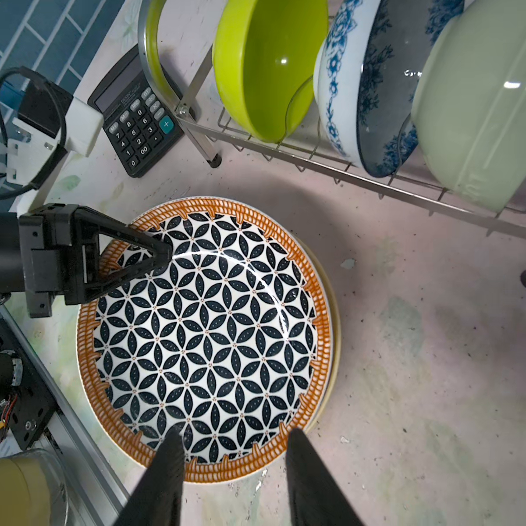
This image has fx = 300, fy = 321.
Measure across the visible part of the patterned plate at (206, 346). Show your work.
True size: about 21.8 cm
Edges: (135, 459), (281, 227)
Size in the image = sqrt((281 - 135)^2 + (459 - 227)^2) = 274 px
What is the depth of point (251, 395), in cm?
25.7
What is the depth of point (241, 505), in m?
0.26
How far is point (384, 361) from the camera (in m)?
0.24
